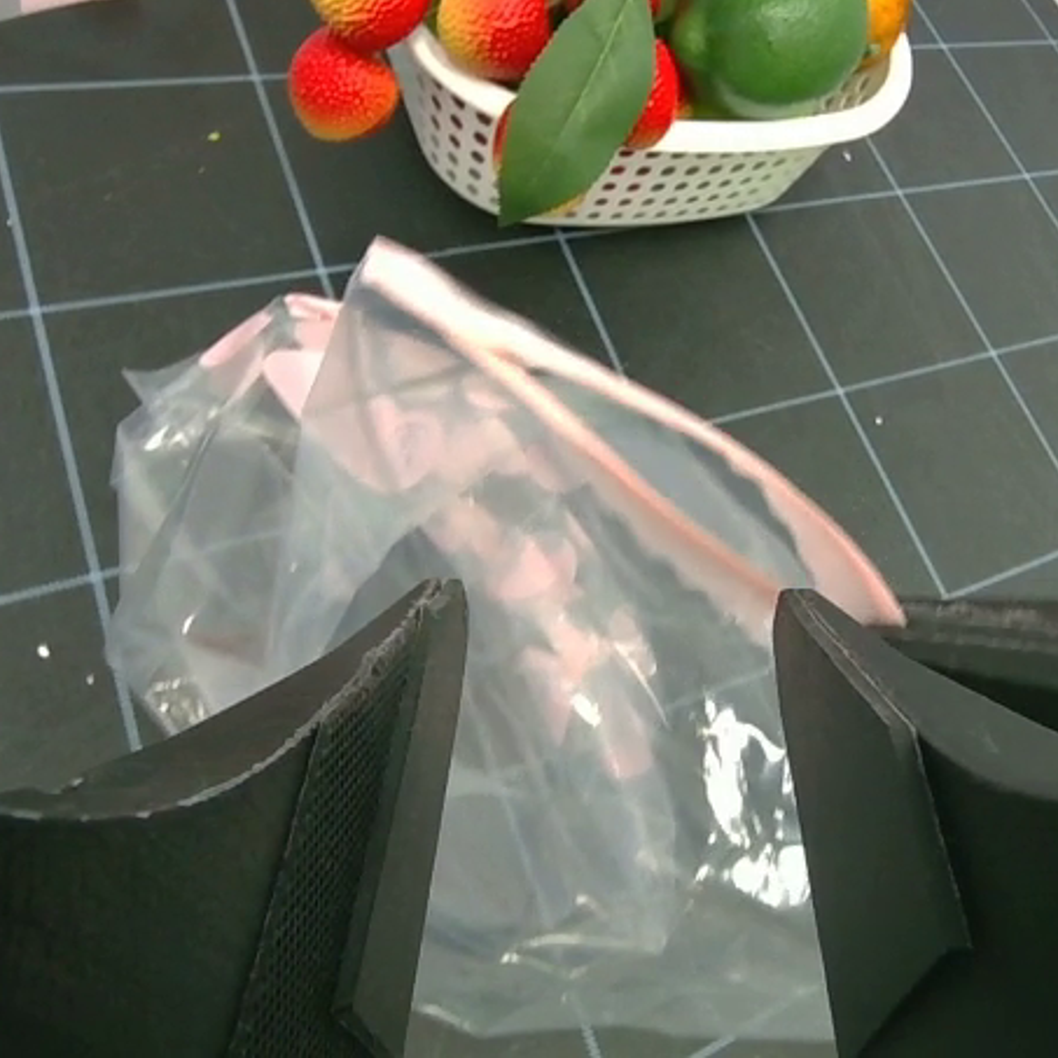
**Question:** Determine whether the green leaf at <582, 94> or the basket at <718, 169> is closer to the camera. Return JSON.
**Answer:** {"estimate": "green leaf"}

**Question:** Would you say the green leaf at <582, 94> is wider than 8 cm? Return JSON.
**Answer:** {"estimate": false}

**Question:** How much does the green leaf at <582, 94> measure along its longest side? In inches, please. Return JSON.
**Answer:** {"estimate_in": 3.4}

